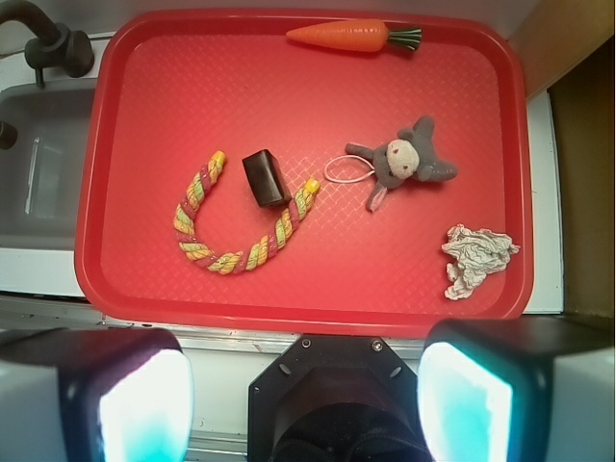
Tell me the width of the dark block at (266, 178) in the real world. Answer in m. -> 0.026 meters wide.
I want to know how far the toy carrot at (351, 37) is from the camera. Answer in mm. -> Roughly 288 millimeters.
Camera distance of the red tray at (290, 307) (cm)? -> That's 27.6 centimeters.
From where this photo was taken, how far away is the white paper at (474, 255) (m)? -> Roughly 0.257 meters from the viewpoint.
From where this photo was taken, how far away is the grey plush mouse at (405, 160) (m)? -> 0.252 meters, roughly.
